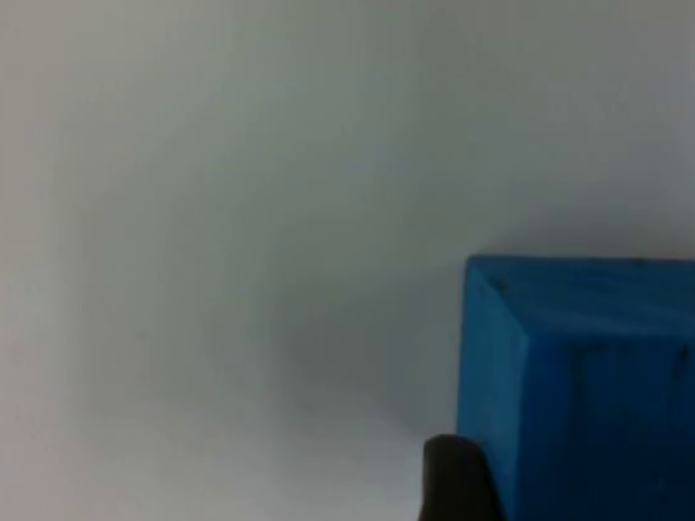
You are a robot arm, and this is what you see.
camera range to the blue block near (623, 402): 8.9 cm.
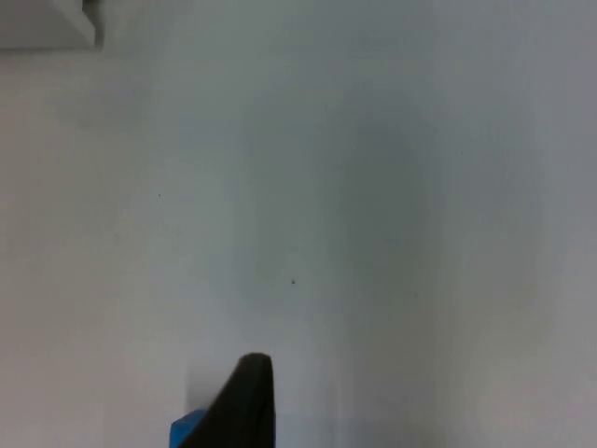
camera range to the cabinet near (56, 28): 34.6 cm.
